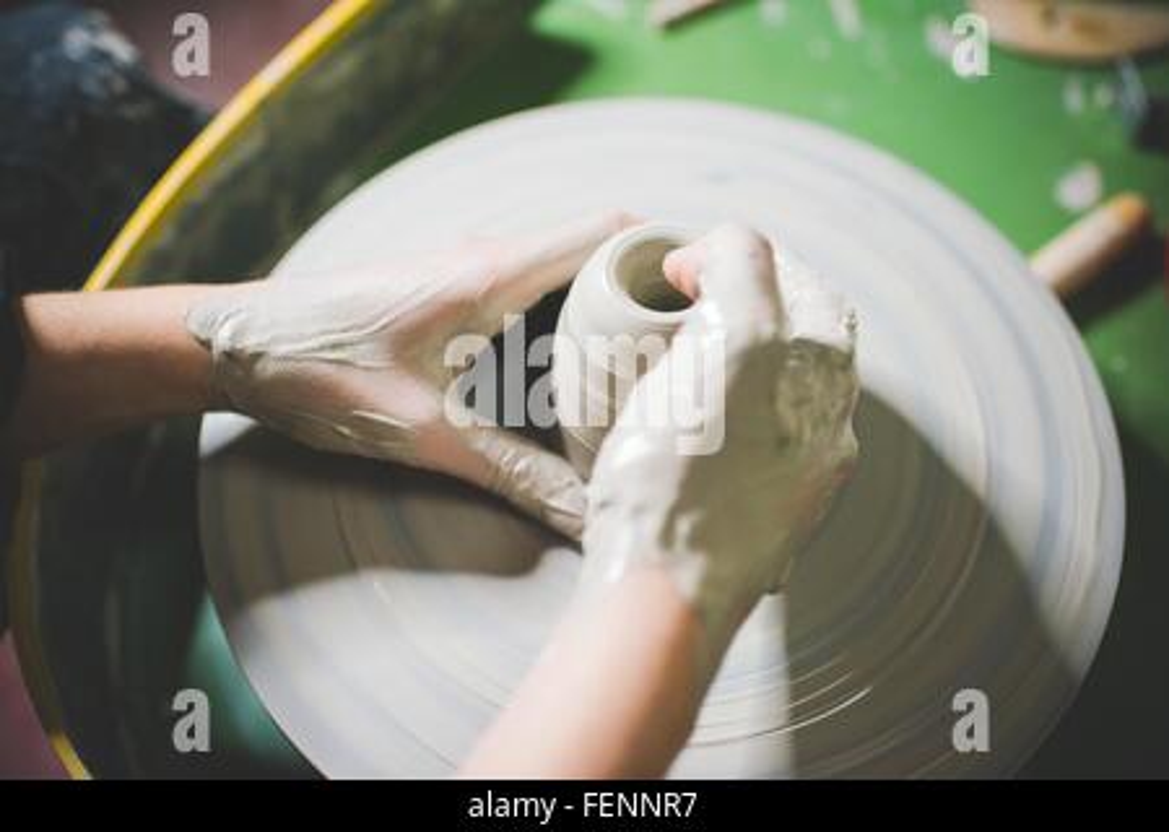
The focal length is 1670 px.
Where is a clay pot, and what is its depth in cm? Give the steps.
Location: (614, 334)
Edge pixels: (567, 453), (655, 224)
Size in the image = sqrt((655 - 567)^2 + (453 - 224)^2) = 245 px
Actual size ≈ 7.9 cm
Depth = focal length * actual size / size in the image = 1670 * 7.9 / 245 = 53.8 cm
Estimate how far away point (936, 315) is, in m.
0.620
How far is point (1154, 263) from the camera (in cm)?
72.7
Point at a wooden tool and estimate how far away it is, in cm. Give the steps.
Location: (1092, 245)
Edge pixels: (1045, 282), (1144, 201)
Size in the image = sqrt((1144 - 1045)^2 + (282 - 201)^2) = 128 px
Actual size ≈ 5.4 cm
Depth = focal length * actual size / size in the image = 1670 * 5.4 / 128 = 70.5 cm
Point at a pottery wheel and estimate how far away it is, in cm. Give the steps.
Location: (871, 586)
Edge pixels: (201, 523), (1113, 445)
Size in the image = sqrt((1113 - 201)^2 + (523 - 445)^2) = 915 px
Actual size ≈ 32.2 cm
Depth = focal length * actual size / size in the image = 1670 * 32.2 / 915 = 58.8 cm
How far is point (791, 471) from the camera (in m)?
0.529
